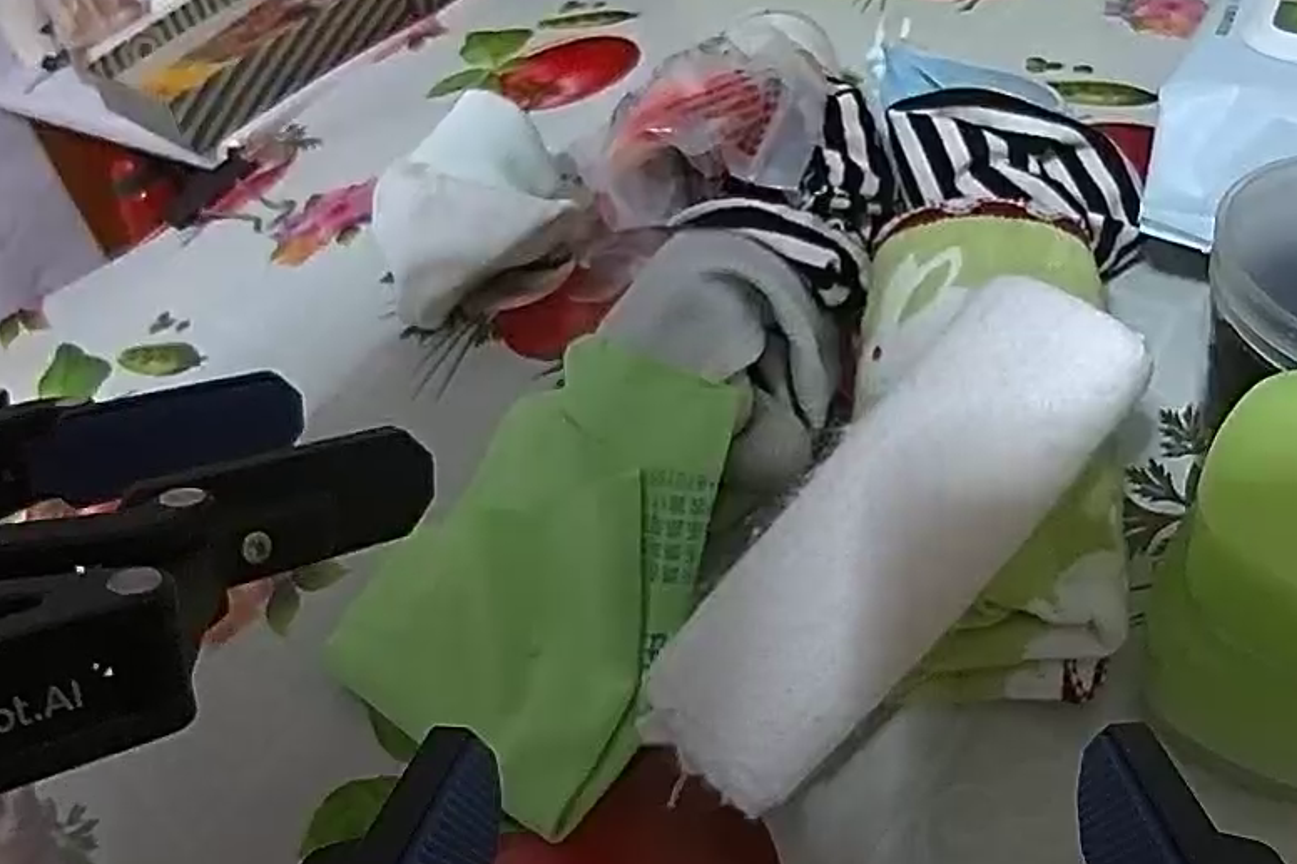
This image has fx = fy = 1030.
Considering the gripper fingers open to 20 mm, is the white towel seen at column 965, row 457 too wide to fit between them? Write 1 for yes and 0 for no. 1
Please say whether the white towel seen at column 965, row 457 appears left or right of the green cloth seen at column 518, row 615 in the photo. Right
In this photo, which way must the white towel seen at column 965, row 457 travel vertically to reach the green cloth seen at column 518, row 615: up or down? Down
